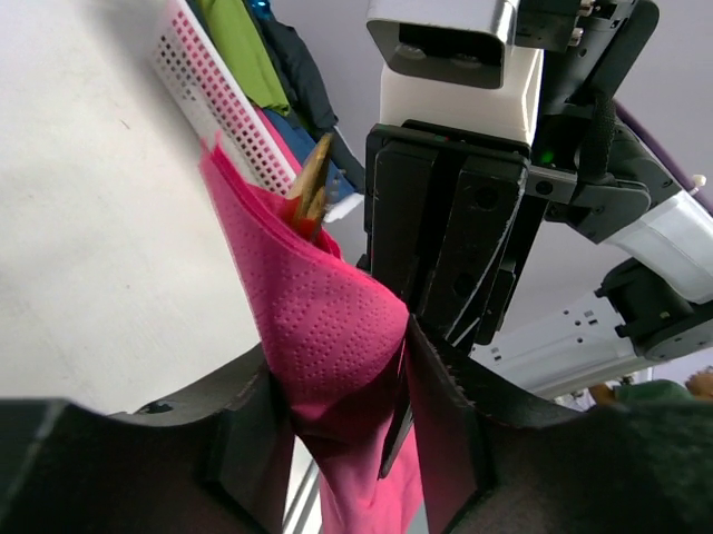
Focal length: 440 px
point 99,285 depth (from camera): 36 cm.
measured distance point 384,337 to point 187,444: 7 cm.
point 187,444 depth value: 5 cm.
point 332,427 depth: 12 cm.
camera-to-point 446,482 distance: 8 cm.
